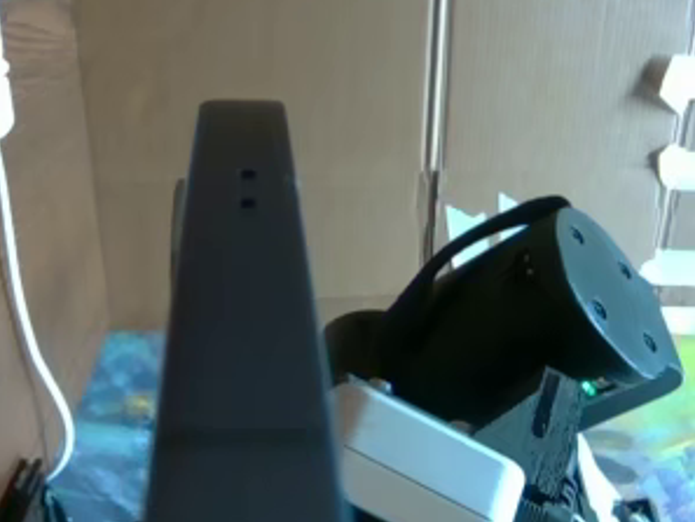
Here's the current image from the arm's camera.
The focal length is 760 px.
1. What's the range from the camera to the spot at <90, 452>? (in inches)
About 43.2 in.
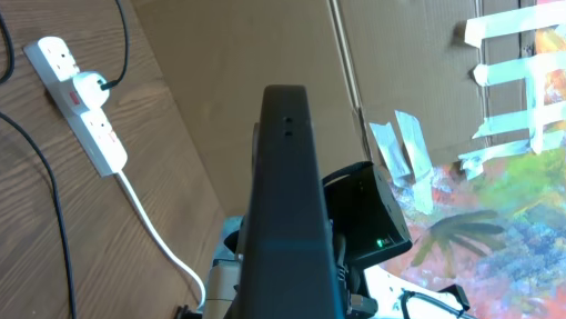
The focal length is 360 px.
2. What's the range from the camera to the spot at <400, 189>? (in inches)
About 39.9 in.
